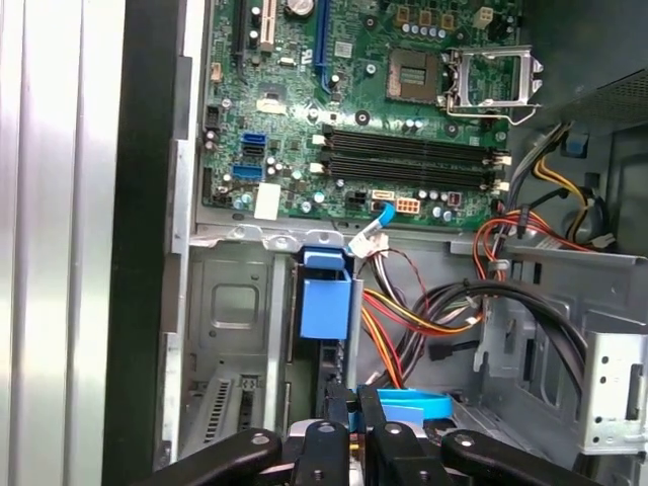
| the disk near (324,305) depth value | 17.7 cm |
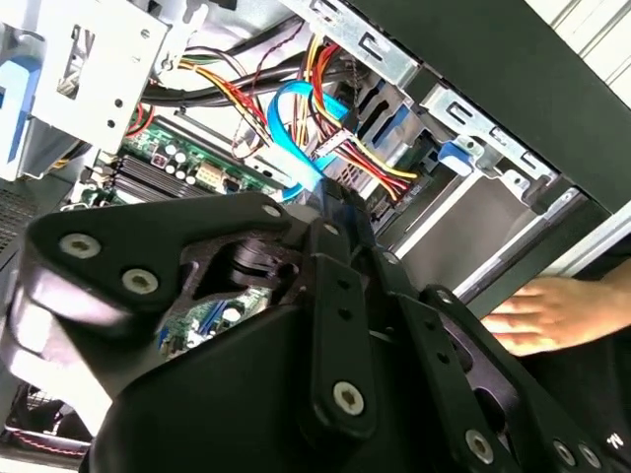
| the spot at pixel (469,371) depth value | 10.6 cm |
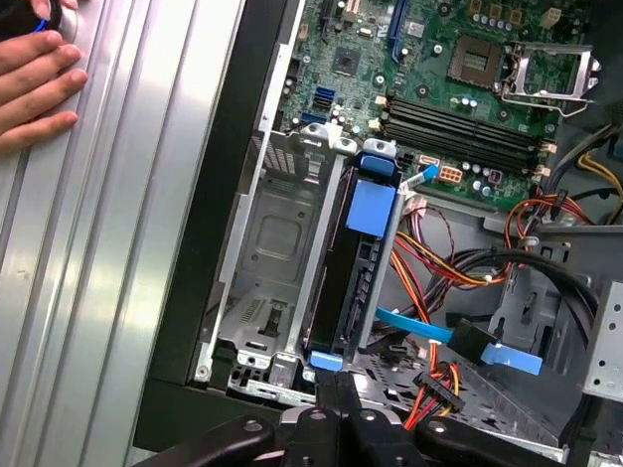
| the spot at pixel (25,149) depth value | 35.6 cm |
